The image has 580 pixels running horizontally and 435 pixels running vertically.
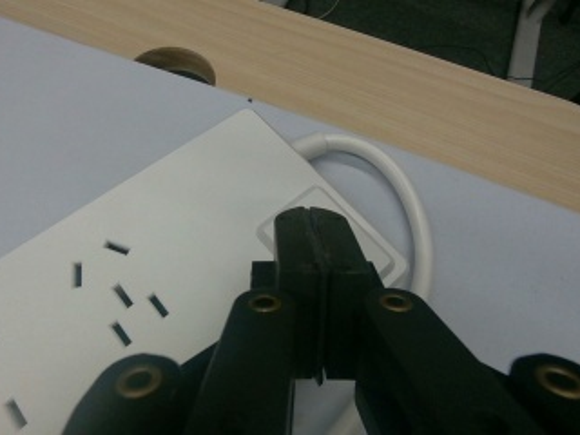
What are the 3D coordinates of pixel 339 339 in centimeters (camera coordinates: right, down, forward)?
(1.0, 2.4, 7.8)

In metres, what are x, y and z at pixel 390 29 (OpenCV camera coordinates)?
(0.285, -0.533, 1.127)

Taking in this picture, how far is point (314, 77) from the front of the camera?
0.749 ft

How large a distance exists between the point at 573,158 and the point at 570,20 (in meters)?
1.324

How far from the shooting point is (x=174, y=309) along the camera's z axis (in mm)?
115

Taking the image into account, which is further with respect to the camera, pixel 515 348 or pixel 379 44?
pixel 379 44

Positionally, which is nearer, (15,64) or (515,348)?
(515,348)

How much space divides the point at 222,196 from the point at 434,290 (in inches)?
3.49

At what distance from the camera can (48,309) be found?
0.110m

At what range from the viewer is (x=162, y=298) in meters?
0.115

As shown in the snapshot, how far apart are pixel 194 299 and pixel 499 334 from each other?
0.372 ft

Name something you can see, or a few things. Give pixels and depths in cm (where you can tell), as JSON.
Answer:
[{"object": "power strip", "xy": [115, 263], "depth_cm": 11.8}, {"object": "raised square switch", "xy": [383, 260]}]

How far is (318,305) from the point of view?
0.079 m

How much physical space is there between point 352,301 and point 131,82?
0.156 meters

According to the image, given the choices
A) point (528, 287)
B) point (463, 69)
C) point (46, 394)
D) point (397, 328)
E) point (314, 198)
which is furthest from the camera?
point (463, 69)

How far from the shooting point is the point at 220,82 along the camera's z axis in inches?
8.60

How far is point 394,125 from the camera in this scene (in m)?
0.220

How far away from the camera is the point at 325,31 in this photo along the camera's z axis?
24.4cm
